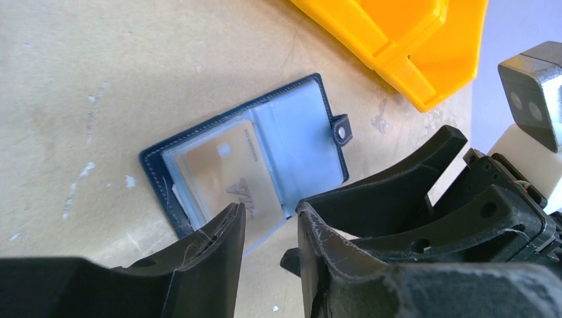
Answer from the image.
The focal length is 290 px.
Along where the gripper points, the separation between its tips and the yellow plastic tray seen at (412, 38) is 6 in.
To center on the card holder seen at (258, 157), the arm must translate left.
The left/right gap between the gripper fingers and the yellow plastic tray measures 5 in to the right.
The distance between the lens and the card holder is 8 in.
